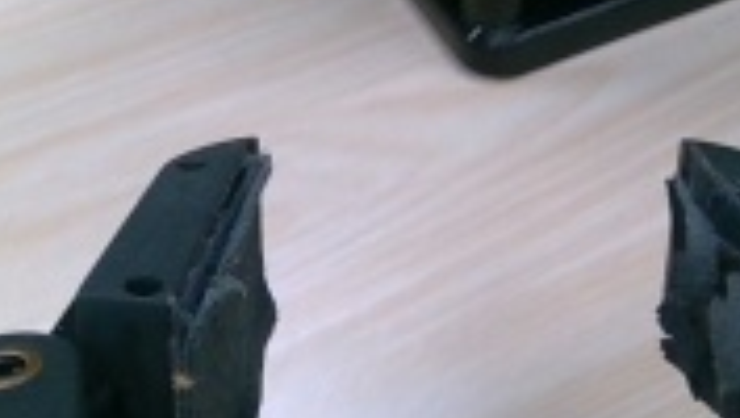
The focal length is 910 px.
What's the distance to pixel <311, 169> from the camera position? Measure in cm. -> 23.4 cm
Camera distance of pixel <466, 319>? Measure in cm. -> 20.2 cm
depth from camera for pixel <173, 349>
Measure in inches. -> 2.9 in
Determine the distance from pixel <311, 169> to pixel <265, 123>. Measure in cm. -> 2.3 cm
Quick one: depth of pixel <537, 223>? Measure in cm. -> 21.6 cm
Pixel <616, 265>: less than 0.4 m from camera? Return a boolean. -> true
